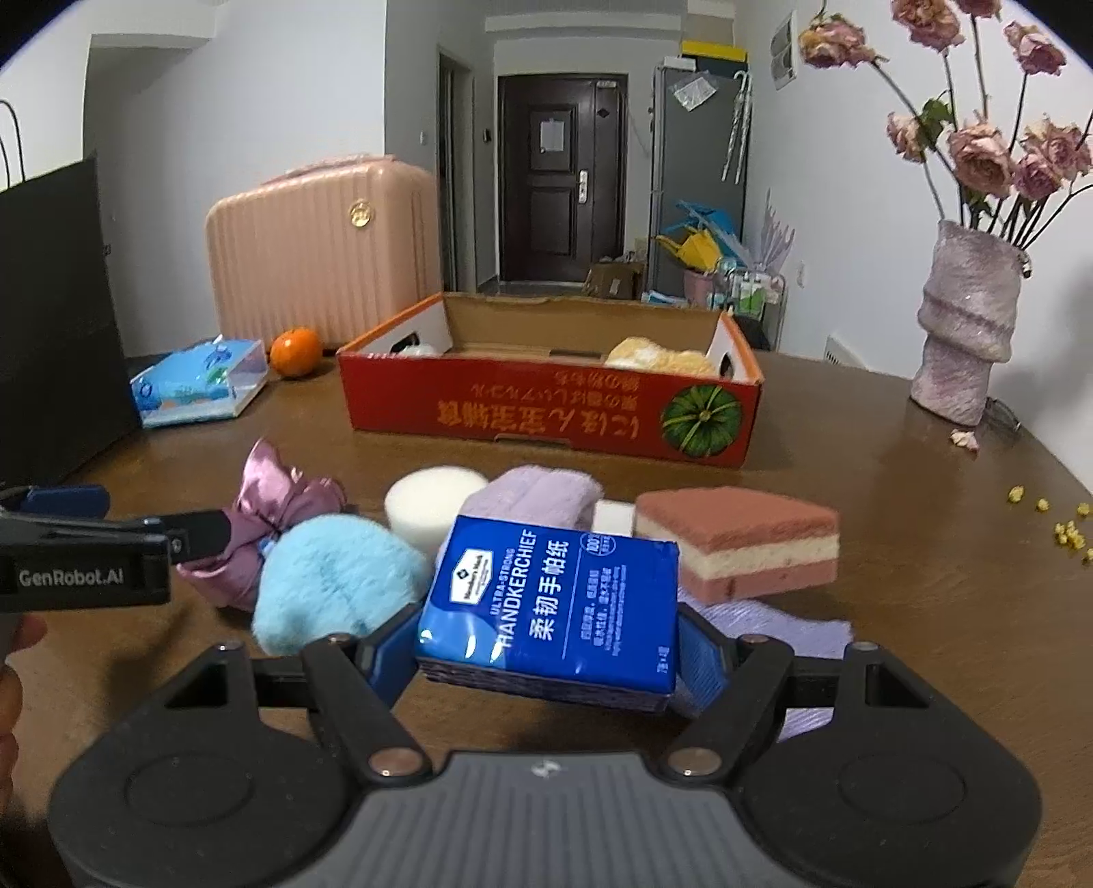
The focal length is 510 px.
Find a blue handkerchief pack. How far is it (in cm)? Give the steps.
Location: (529, 612)
Opposite edges: (429, 597), (675, 629)
Apparent size = √((675 − 429)² + (629 − 597)²) = 248 px
True size ≈ 6.4 cm
Depth = focal length × true size ÷ apparent size = 510 × 6.4 ÷ 248 = 13.2 cm
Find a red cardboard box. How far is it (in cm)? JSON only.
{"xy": [518, 368], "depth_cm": 35.2}
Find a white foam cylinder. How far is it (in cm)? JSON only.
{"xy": [423, 504], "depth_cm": 26.8}
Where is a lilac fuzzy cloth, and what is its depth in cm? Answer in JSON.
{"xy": [738, 618], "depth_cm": 18.6}
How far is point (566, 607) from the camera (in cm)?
12.8
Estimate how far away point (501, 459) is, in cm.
37.3
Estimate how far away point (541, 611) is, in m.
0.127
